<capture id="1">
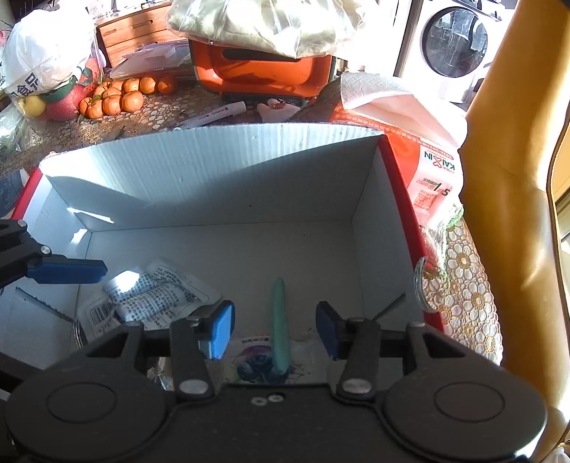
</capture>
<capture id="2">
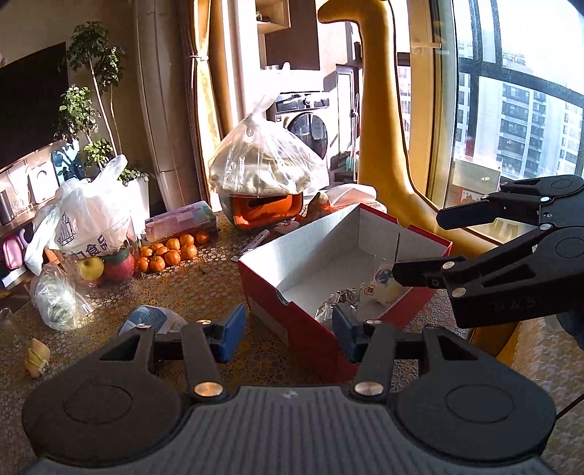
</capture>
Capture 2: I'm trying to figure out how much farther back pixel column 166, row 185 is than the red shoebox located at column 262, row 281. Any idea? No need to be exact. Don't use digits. One hundred thirty-three centimetres
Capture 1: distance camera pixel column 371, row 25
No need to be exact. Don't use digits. Twenty-two centimetres
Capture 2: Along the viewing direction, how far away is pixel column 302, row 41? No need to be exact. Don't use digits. One hundred eighty-four centimetres
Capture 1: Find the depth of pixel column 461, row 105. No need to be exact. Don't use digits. One hundred forty-four centimetres
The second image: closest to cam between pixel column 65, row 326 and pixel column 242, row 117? Pixel column 65, row 326
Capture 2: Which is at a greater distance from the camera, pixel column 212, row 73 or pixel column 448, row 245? Pixel column 212, row 73
